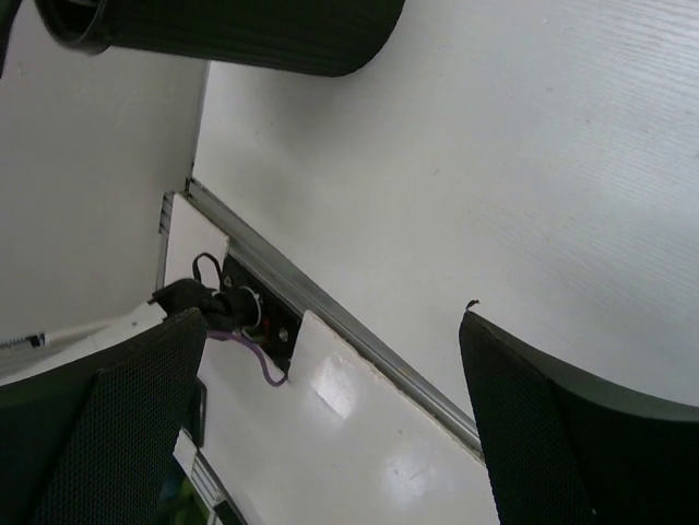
Q1. How big is the depth gap between pixel [348, 349] and pixel [376, 68]?
(1) 81 mm
(2) 118 mm
A1. (1)

Q2. How big is the depth gap between pixel [276, 191] and pixel [650, 247]?
(1) 451 mm
(2) 286 mm
(3) 181 mm
A2. (2)

Q3. How big is the depth gap between the rail at [340, 317] and pixel [655, 343]?
(1) 128 mm
(2) 230 mm
A3. (2)

Q4. how far apart the rail at [340, 317] and pixel [376, 68]
(1) 153 mm
(2) 569 mm
(3) 295 mm
A4. (3)

